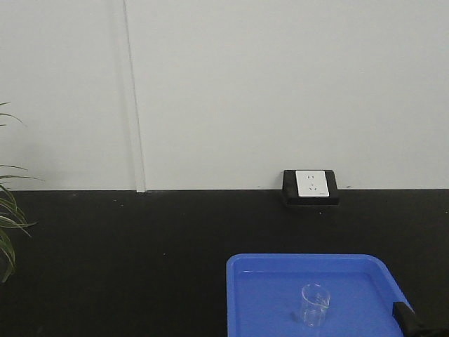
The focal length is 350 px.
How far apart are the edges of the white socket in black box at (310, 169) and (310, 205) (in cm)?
10.9
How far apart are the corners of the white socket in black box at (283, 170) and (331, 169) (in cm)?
14.4
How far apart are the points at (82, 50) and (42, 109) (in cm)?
20.9
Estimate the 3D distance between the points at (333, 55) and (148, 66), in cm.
49.0
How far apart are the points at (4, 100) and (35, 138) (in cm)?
12.5
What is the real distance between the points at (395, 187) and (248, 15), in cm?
67.7
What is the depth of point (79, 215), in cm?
95.5
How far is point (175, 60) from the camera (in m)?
0.904
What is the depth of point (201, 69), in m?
0.915
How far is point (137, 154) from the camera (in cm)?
100.1
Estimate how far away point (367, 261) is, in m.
0.742
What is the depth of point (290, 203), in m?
0.979
